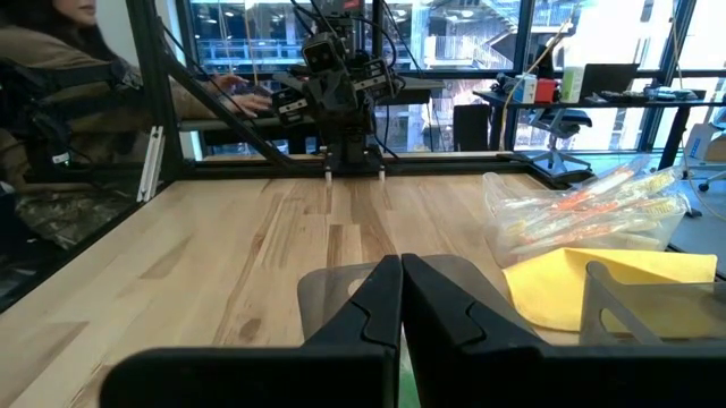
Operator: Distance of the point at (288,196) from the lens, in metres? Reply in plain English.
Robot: The point at (288,196) lies at roughly 0.649 metres from the camera.
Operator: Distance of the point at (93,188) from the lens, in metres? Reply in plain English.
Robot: The point at (93,188) lies at roughly 0.685 metres from the camera.
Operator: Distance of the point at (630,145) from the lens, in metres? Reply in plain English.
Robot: The point at (630,145) lies at roughly 4.022 metres from the camera.
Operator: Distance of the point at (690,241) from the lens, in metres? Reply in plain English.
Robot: The point at (690,241) lies at roughly 2.299 metres from the camera.
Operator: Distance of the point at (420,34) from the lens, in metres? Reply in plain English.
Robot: The point at (420,34) lies at roughly 3.643 metres from the camera.
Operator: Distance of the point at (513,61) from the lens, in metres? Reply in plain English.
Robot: The point at (513,61) lies at roughly 3.672 metres from the camera.
